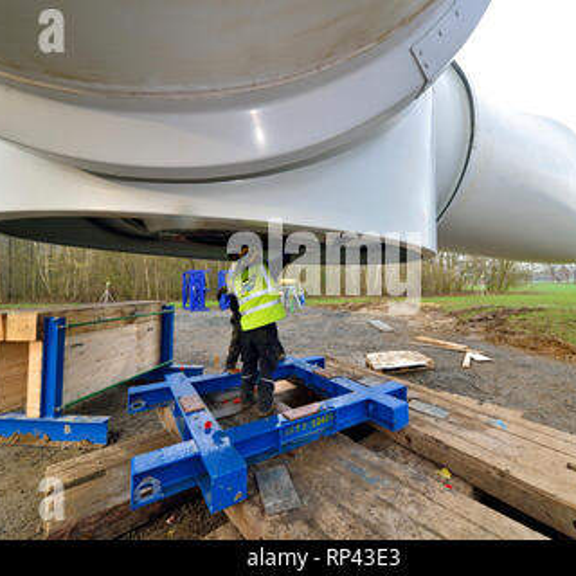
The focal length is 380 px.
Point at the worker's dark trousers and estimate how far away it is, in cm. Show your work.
Pixel: (260, 364)
Edge pixels: (260, 411), (261, 326)
Size in the image = √((261 − 260)² + (411 − 326)²) = 85 px
Actual size ≈ 89.9 cm
Depth = focal length × actual size / size in the image = 380 × 89.9 / 85 = 401.9 cm
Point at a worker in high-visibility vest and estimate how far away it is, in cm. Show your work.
Pixel: (258, 328)
Edge pixels: (247, 247), (263, 414)
Size in the image = √((263 − 247)² + (414 − 247)²) = 168 px
Actual size ≈ 176.3 cm
Depth = focal length × actual size / size in the image = 380 × 176.3 / 168 = 398.8 cm
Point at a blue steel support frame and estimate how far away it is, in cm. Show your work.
Pixel: (251, 440)
Edge pixels: (132, 461), (405, 389)
Size in the image = √((405 − 132)² + (461 − 389)²) = 282 px
Actual size ≈ 227.2 cm
Depth = focal length × actual size / size in the image = 380 × 227.2 / 282 = 306.2 cm
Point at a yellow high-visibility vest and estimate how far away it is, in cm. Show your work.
Pixel: (256, 297)
Edge pixels: (245, 267), (267, 324)
Size in the image = √((267 − 245)² + (324 − 267)²) = 61 px
Actual size ≈ 63.9 cm
Depth = focal length × actual size / size in the image = 380 × 63.9 / 61 = 398.1 cm
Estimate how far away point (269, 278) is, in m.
3.980
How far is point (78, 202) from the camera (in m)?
1.829
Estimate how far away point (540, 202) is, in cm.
277.9
